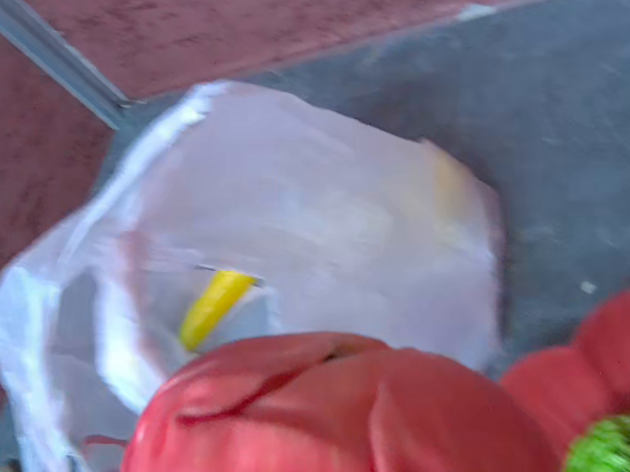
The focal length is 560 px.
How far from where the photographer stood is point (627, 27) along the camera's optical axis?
19.50 inches

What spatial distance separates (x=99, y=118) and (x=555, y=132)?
2.317ft

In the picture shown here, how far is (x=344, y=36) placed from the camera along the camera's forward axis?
685 mm

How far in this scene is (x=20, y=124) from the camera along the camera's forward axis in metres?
0.802

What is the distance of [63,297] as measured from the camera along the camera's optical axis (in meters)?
0.338

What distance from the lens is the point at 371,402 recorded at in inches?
2.89

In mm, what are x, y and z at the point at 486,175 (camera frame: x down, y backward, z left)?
(-47, -493, -149)

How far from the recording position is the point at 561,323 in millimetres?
400

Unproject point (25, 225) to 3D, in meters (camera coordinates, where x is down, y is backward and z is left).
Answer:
(-0.011, -0.797, 0.408)

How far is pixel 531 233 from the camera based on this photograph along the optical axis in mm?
446

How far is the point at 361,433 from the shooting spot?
0.070 meters

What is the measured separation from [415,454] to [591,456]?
0.925ft

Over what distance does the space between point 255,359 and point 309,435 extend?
0.052 ft

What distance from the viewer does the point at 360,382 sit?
76 millimetres

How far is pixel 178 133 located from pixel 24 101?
0.623 meters

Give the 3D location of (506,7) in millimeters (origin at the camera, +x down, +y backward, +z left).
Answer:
(-211, -579, -192)

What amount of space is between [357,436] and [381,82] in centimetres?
58.2

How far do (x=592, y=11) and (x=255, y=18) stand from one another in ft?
1.240
